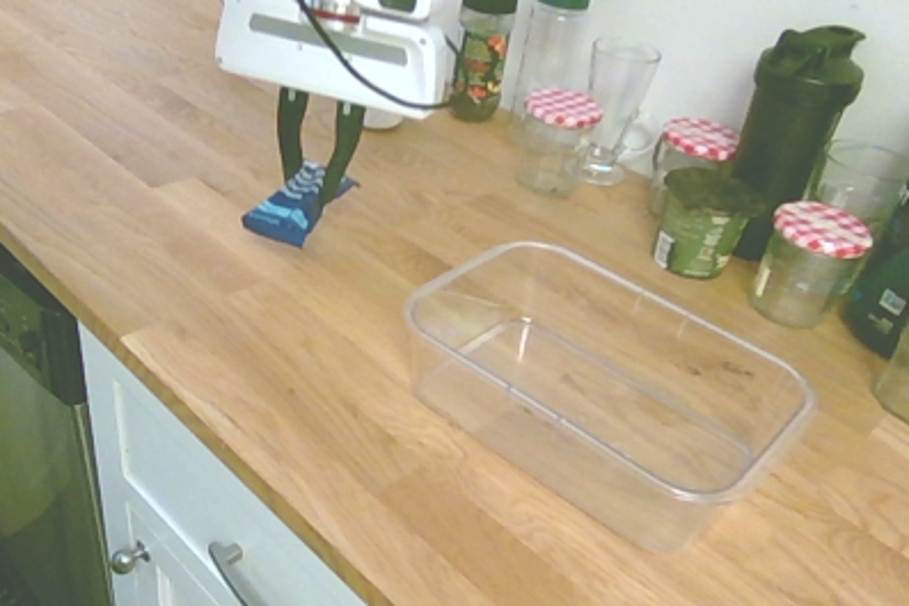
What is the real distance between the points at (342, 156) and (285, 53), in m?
0.097
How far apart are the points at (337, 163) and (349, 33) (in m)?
0.110
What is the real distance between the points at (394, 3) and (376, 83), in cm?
6.7
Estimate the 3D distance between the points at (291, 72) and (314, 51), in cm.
2.7
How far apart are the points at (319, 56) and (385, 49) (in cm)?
5.7
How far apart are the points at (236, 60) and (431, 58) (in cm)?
17.3
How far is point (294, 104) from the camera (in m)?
0.771
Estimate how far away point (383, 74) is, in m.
0.730
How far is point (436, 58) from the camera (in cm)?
70.8
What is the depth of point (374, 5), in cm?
69.5
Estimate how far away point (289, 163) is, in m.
0.794
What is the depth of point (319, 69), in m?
0.745
